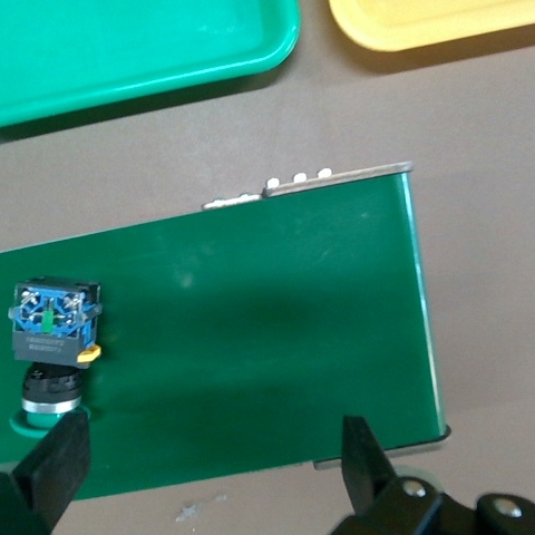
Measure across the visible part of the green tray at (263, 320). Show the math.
Actual size ≈ 14.6 cm
Opposite edges: (131, 227), (172, 482)
Size in the image = √((172 - 131)² + (482 - 227)²) = 258 px
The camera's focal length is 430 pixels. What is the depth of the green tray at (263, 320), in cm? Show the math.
Distance = focal length · actual size / size in the image = 430 · 14.6 / 258 = 24.3 cm
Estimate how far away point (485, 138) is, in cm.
28.8
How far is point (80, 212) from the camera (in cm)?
30.2
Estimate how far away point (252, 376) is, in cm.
23.8
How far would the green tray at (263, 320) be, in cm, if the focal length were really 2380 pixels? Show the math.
Distance = focal length · actual size / size in the image = 2380 · 14.6 / 258 = 134.7 cm
